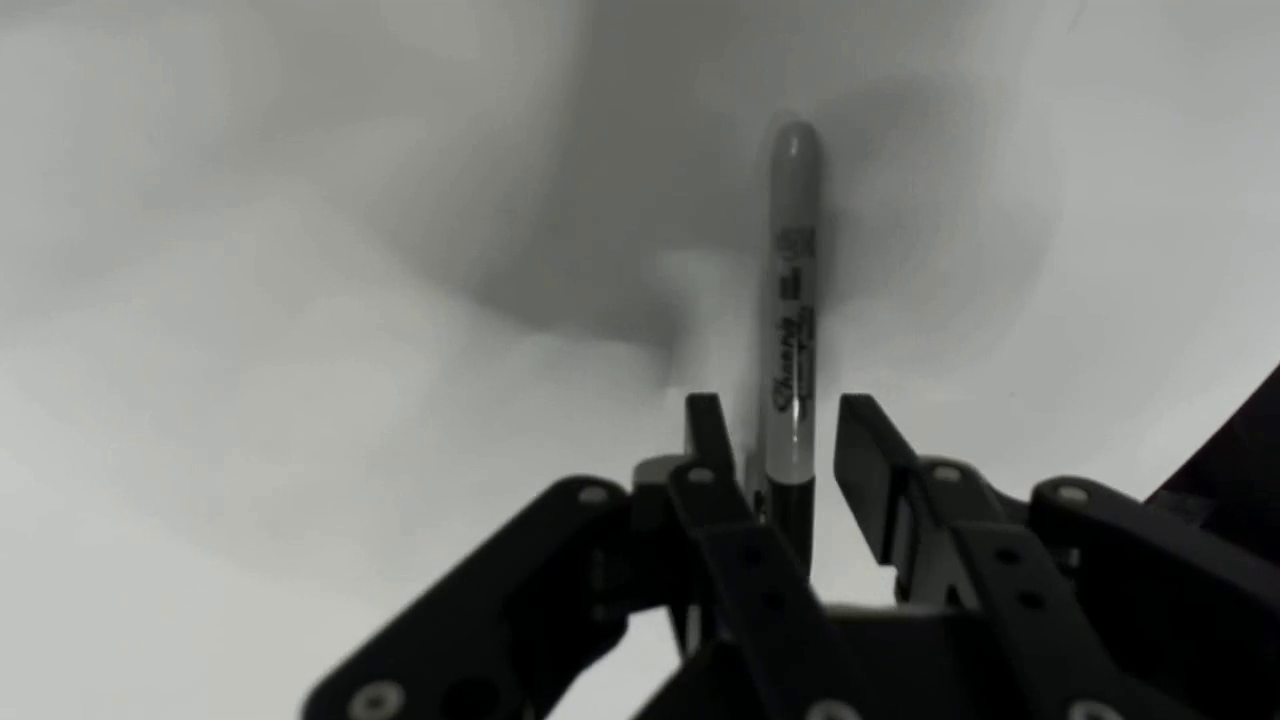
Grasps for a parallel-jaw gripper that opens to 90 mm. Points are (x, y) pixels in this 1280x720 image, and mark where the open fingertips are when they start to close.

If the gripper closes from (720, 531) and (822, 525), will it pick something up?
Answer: No

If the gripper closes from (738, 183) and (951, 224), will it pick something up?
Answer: No

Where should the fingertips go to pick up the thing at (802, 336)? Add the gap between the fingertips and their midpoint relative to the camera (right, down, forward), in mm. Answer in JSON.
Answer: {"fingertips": [[679, 412], [882, 384]], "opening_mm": 54, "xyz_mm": [35, 9, 189]}

